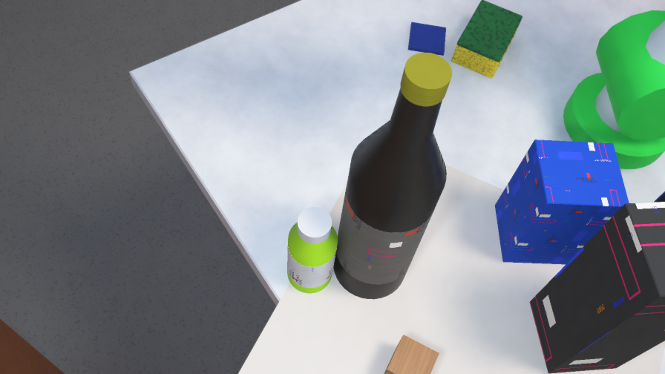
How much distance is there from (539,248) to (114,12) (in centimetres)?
166.3

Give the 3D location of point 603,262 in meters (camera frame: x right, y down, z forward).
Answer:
(0.215, 0.060, 0.494)

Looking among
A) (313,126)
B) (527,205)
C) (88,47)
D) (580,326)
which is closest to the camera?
(580,326)

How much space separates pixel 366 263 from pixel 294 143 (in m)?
0.214

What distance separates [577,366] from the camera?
0.588 metres

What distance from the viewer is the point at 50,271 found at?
147.5 centimetres

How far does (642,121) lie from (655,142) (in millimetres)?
63

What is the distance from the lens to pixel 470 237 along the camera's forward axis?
673 mm

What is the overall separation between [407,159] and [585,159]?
8.87 inches

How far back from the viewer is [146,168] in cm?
163.8

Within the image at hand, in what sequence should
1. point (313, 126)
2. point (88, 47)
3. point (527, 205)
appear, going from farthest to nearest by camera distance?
point (88, 47), point (313, 126), point (527, 205)

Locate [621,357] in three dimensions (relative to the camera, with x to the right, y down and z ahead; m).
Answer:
(0.264, 0.156, 0.571)

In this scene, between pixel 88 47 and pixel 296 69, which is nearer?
pixel 296 69

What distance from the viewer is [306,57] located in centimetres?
78.9

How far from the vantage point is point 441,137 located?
74.0cm

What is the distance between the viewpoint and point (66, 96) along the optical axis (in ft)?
5.698

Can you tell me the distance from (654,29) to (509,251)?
281 millimetres

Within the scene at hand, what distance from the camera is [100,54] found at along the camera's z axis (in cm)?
182.3

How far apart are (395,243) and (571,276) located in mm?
163

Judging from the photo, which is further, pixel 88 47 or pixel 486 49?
pixel 88 47

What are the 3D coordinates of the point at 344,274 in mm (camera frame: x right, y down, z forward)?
(11, 85, 610)

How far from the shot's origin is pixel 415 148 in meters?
0.437

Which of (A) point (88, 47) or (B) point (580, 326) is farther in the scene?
(A) point (88, 47)
